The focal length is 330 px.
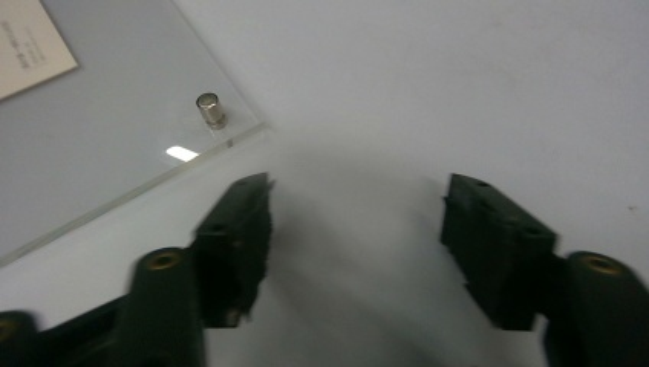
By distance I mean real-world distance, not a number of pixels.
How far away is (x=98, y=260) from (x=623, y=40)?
9.86 inches

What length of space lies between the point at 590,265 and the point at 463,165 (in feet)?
0.25

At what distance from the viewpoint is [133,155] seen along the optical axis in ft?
0.45

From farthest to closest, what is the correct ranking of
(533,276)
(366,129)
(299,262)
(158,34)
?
1. (158,34)
2. (366,129)
3. (299,262)
4. (533,276)

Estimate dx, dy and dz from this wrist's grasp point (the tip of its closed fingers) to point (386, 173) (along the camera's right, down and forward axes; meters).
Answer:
(0.016, -0.010, 0.020)

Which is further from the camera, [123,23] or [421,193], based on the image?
[123,23]

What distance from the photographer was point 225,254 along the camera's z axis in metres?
0.07

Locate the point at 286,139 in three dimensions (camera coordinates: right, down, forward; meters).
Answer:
(-0.016, -0.018, 0.140)

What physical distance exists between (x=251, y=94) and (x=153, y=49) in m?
0.06

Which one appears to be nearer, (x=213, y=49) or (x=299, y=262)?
(x=299, y=262)

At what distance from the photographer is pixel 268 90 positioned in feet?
0.49

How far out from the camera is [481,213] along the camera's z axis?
79mm

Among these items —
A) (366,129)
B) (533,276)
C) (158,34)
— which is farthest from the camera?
(158,34)

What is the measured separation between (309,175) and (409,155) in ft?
0.14

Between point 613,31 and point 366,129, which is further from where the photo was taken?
point 613,31

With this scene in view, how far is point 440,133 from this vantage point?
13.9 centimetres

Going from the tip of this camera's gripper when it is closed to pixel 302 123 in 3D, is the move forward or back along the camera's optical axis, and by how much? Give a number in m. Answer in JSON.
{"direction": "forward", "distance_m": 0.031}

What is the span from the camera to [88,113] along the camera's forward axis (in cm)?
14.4

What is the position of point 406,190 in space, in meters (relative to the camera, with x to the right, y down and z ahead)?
(0.032, 0.003, 0.129)

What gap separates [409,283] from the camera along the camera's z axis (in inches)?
4.57

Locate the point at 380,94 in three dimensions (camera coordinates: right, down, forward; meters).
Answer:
(0.025, -0.039, 0.147)

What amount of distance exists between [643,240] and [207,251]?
0.15 metres

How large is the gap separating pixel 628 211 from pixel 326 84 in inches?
5.04

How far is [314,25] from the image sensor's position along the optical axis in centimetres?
16.6

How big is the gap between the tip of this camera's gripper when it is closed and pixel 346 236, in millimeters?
17

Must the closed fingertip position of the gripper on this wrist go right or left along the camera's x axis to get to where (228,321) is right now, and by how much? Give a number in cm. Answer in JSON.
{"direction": "left", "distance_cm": 3.0}

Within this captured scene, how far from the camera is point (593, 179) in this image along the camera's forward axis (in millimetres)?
129
